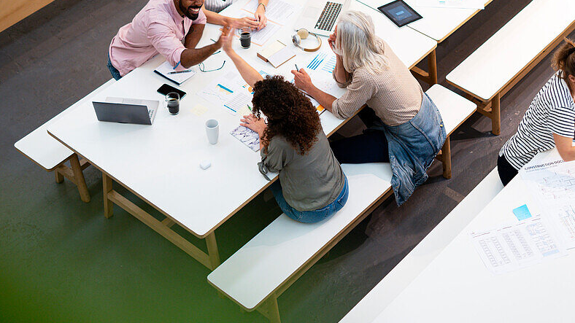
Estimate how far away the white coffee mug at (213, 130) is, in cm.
338.7
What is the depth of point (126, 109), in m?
3.451
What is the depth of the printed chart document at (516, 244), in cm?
306.8
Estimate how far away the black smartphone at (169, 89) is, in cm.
364.6
